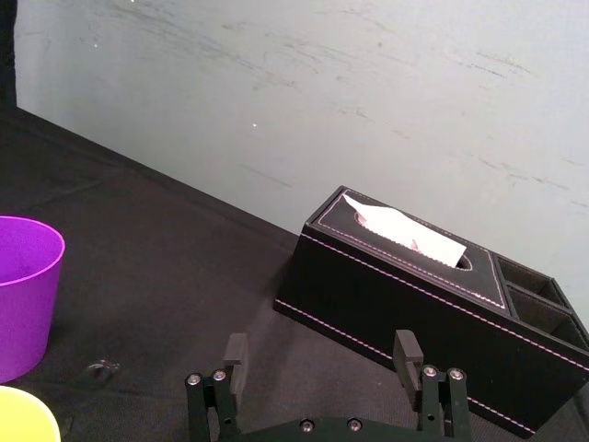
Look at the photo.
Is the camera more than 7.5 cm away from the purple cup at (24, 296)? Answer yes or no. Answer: yes
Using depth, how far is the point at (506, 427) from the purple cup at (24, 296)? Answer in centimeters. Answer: 35.5
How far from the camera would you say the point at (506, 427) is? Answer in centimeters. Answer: 29.5
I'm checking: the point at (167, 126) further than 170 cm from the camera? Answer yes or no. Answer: no
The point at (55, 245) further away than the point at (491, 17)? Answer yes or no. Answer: no
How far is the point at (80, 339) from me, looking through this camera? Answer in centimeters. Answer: 25.0
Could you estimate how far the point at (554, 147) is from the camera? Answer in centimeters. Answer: 56.7
